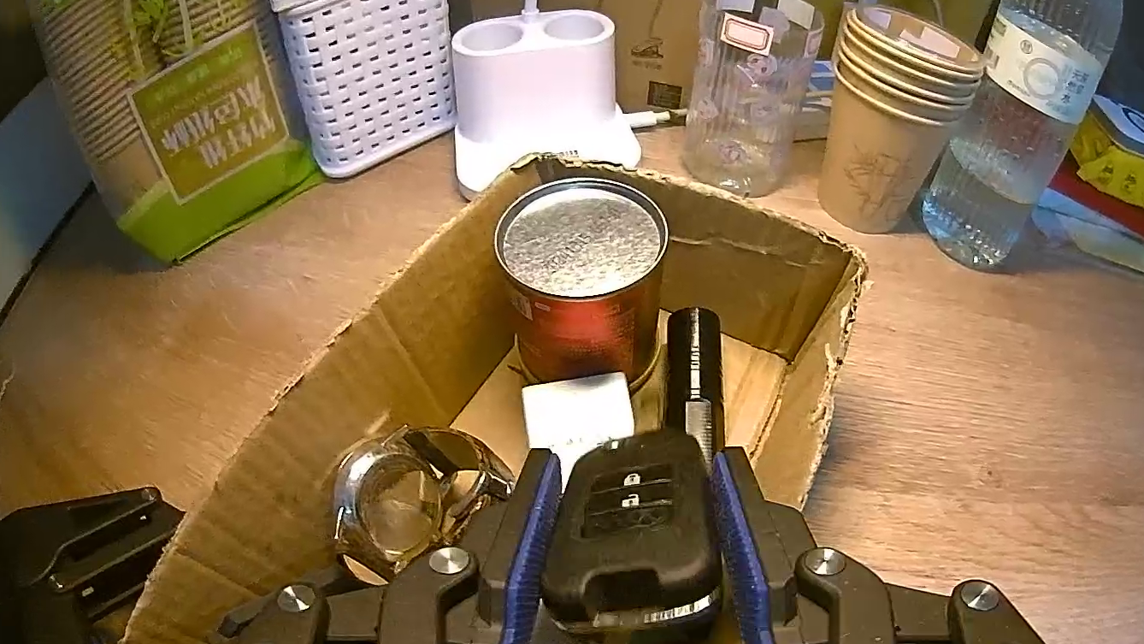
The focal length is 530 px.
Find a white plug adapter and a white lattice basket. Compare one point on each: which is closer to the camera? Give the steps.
White plug adapter: at (576, 414), depth ≈ 16.5 cm
White lattice basket: at (370, 64), depth ≈ 24.0 cm
Depths: 16.5 < 24.0
Closer to the camera: white plug adapter
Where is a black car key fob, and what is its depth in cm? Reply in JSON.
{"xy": [629, 527], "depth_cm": 10.3}
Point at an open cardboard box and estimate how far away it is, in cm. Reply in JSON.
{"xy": [734, 257], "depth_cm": 19.1}
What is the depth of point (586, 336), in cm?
16.4
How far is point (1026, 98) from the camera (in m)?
0.18
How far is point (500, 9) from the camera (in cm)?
28.5
